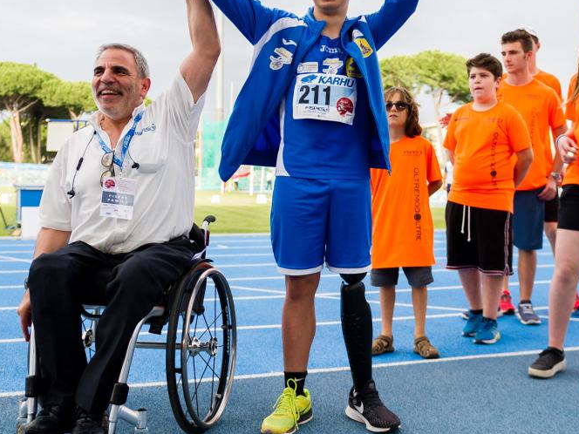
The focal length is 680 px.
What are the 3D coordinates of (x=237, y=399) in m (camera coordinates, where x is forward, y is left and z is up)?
(2.98, 0.21, -0.77)

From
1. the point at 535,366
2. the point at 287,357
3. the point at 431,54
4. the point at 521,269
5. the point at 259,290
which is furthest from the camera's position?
the point at 431,54

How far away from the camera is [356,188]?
253 centimetres

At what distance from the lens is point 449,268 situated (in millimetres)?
3906

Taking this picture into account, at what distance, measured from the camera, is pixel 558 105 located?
453 centimetres

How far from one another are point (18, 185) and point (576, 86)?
10.6 metres

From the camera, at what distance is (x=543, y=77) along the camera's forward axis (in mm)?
4730

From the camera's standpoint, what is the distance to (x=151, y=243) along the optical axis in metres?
2.51

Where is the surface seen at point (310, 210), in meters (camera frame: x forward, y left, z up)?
(2.50, -0.08, 0.03)

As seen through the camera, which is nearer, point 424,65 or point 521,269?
point 521,269

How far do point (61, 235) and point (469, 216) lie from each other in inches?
88.9

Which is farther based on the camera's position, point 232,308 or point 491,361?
point 491,361

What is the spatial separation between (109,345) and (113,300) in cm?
14

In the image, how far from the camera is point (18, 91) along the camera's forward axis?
4912cm

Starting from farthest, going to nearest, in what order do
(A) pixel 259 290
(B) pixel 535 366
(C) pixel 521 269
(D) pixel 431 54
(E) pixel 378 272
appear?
1. (D) pixel 431 54
2. (A) pixel 259 290
3. (C) pixel 521 269
4. (E) pixel 378 272
5. (B) pixel 535 366

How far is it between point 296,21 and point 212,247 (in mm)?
8046

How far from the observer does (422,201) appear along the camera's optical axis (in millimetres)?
3792

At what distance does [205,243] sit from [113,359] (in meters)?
0.64

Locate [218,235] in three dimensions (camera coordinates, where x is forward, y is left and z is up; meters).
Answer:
(12.43, 1.26, -0.33)

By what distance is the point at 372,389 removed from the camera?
2.62 metres

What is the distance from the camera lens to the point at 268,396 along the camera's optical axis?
3.00 m

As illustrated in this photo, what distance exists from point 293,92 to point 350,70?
23cm

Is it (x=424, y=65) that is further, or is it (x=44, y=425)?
(x=424, y=65)
